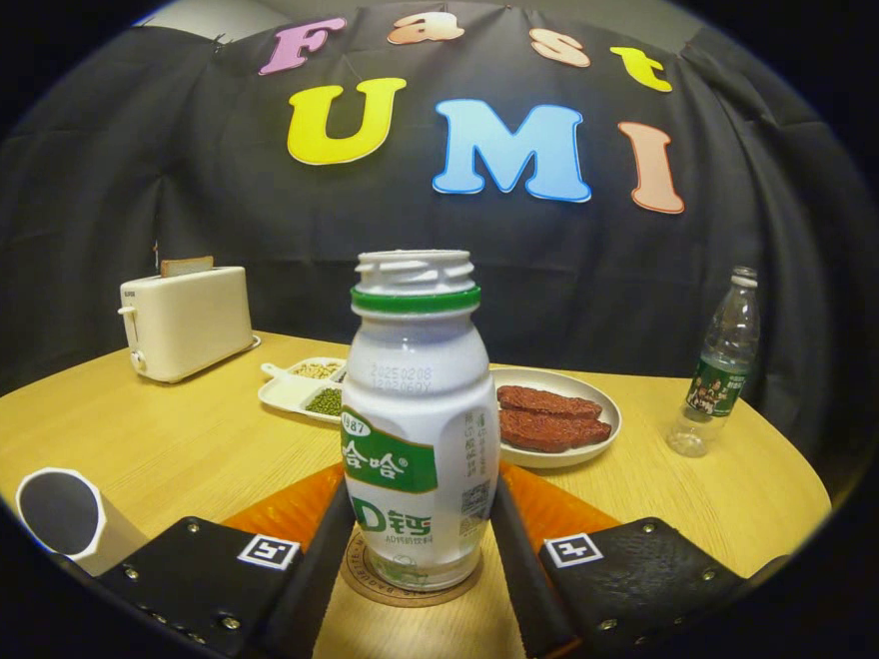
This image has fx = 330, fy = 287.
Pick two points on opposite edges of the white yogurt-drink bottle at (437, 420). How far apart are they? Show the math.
Actual span: about 4.7 cm
Opposite edges: (342, 424), (498, 418)
Span in the image = sqrt((498 - 342)^2 + (424 - 418)^2) = 156 px
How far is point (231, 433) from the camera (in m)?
0.299
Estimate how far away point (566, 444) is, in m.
0.279
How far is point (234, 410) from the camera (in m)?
0.350
